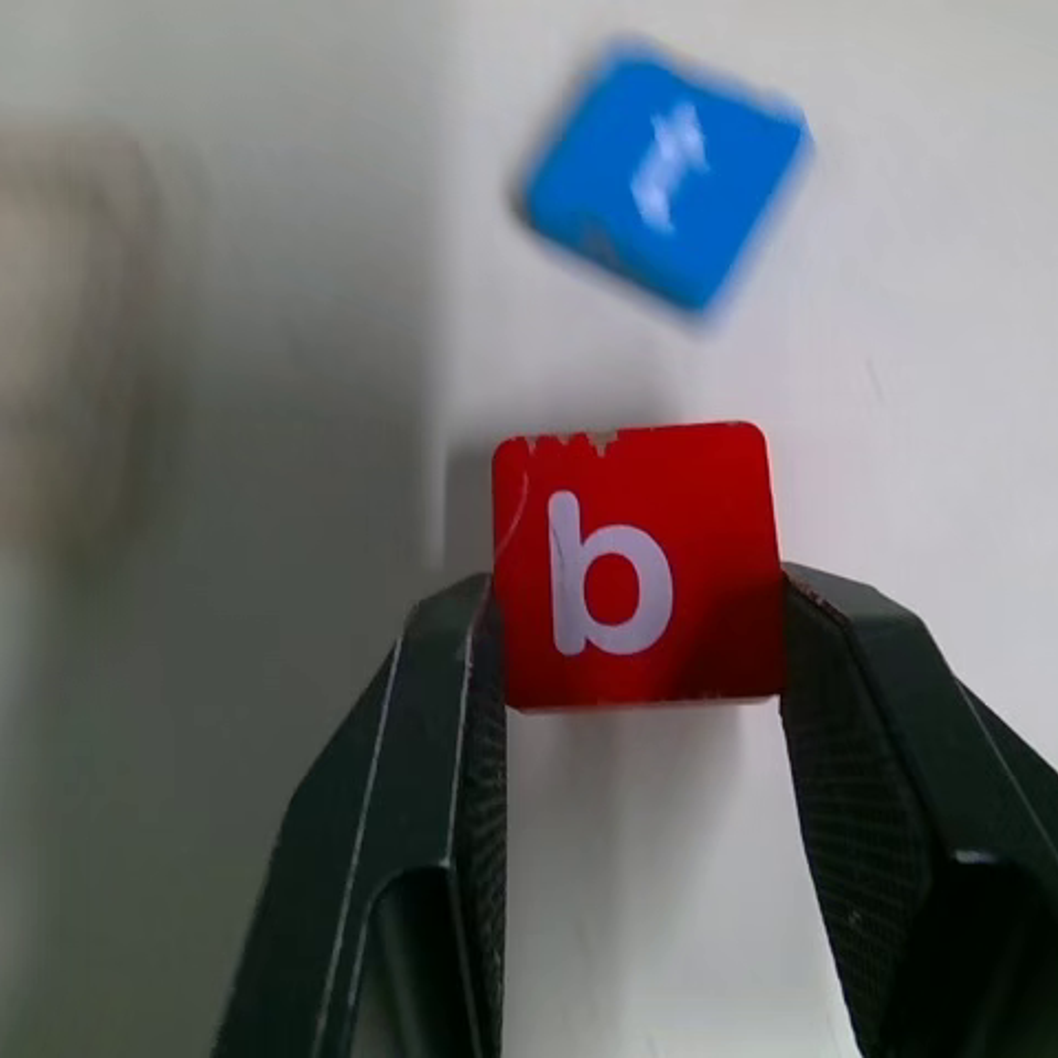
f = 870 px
depth reading for the blue block ... 0.125 meters
the blue block est. width ... 0.032 meters
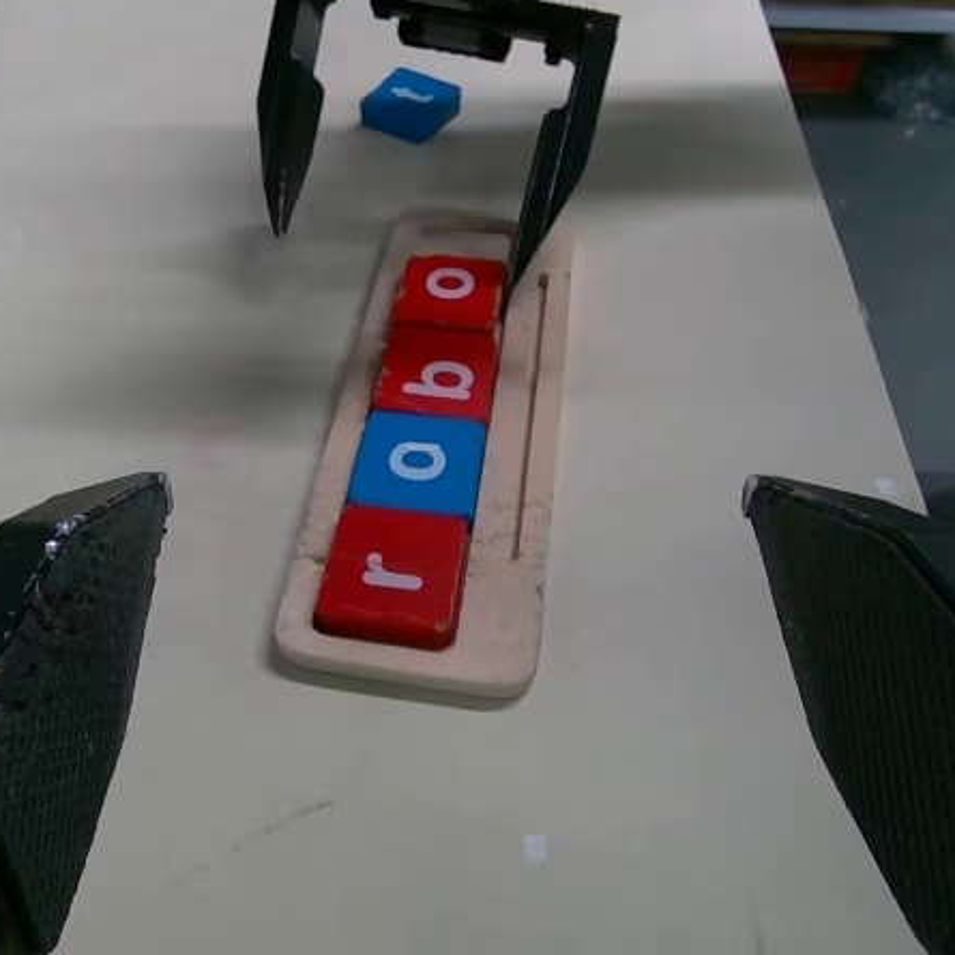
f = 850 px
depth reading for the blue block @ (413, 106) ... 0.324 meters
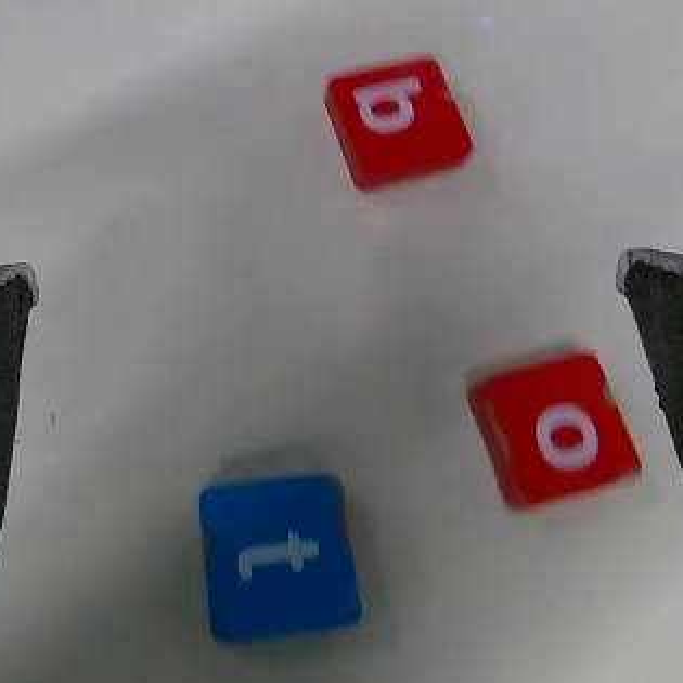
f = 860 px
depth reading for the blue block ... 0.170 meters
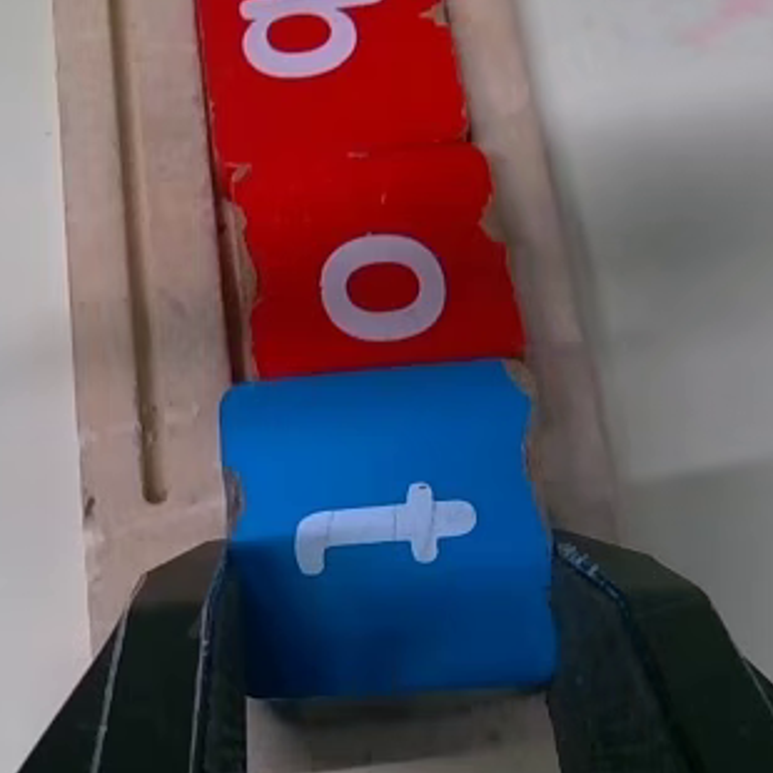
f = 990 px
depth reading for the blue block @ (392, 539) ... 0.092 meters
